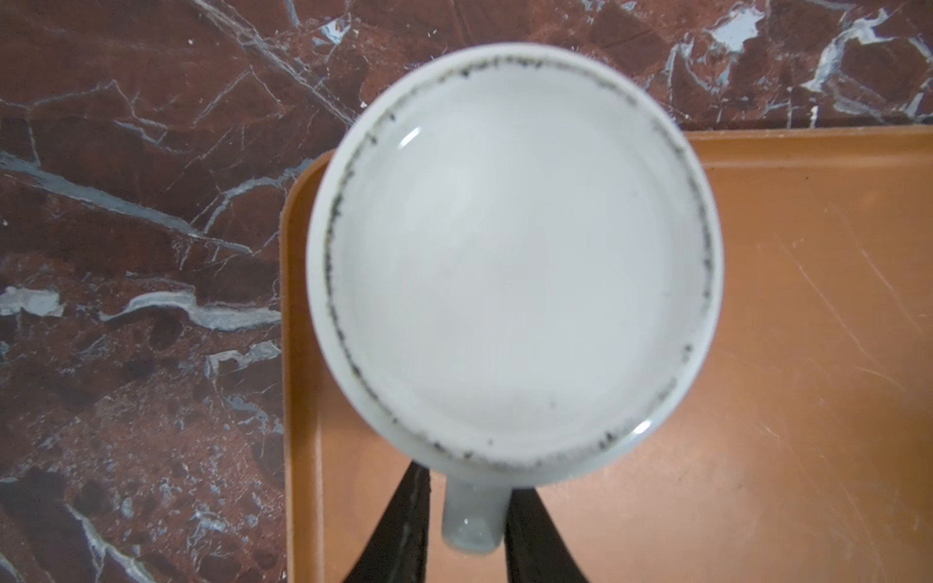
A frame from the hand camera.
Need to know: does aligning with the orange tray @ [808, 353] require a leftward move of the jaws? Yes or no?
no
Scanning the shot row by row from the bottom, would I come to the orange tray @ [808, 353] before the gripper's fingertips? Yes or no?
No.
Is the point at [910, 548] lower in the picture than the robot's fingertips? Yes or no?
Yes.
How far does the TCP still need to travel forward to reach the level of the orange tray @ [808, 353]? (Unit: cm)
Roughly 4.8 cm.
